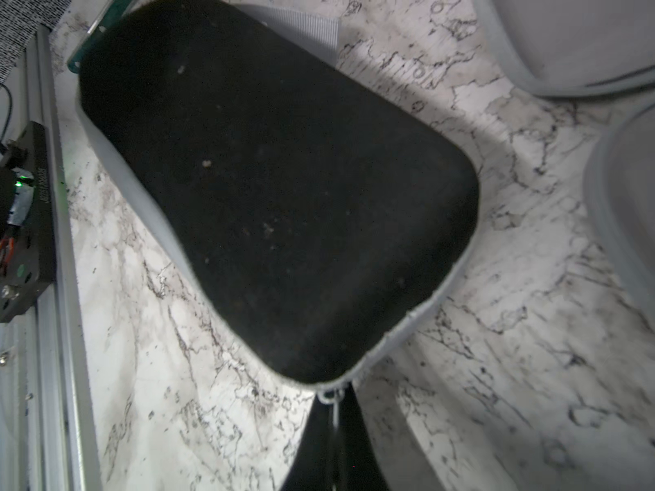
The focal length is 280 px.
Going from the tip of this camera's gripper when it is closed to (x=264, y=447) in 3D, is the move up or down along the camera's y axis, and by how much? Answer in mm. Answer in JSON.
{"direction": "down", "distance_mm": 33}

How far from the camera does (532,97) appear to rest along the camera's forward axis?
0.334ft

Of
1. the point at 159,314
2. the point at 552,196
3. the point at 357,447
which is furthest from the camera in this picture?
the point at 159,314

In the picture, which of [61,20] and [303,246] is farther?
[61,20]

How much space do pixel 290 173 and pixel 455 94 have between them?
0.081 meters

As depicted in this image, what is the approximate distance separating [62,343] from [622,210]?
0.324 metres

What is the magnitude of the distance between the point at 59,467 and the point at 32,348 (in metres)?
0.097

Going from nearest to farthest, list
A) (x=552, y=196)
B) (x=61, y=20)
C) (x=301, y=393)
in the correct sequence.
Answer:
(x=552, y=196) < (x=301, y=393) < (x=61, y=20)

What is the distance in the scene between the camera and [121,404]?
169mm

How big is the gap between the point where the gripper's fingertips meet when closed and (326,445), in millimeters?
30

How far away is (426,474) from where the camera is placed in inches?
3.71

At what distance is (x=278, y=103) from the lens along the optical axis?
0.106 metres

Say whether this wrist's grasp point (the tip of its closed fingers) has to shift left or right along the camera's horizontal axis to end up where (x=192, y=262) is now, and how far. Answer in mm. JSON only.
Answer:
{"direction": "left", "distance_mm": 48}

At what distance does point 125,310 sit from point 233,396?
10.5cm

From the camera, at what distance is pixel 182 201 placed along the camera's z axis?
102mm

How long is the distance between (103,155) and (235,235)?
0.081m

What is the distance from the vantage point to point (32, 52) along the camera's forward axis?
15.38 inches

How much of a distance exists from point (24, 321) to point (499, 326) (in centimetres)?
35.1

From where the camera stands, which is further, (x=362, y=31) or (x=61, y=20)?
(x=61, y=20)

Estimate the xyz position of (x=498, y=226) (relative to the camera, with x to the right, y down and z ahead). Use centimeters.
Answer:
(6.3, -0.7, 9.9)

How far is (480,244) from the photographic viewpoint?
0.101 m

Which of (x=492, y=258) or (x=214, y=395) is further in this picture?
(x=214, y=395)

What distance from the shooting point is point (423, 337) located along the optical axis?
0.338 feet

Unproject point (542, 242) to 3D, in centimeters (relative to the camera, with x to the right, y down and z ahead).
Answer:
(7.4, -0.1, 9.2)

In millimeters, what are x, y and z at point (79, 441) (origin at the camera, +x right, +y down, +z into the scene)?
(-156, 115, 182)

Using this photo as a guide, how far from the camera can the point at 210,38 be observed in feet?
0.408

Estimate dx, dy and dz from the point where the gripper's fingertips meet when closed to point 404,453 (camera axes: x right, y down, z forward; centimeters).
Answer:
(2.4, 2.0, 0.2)
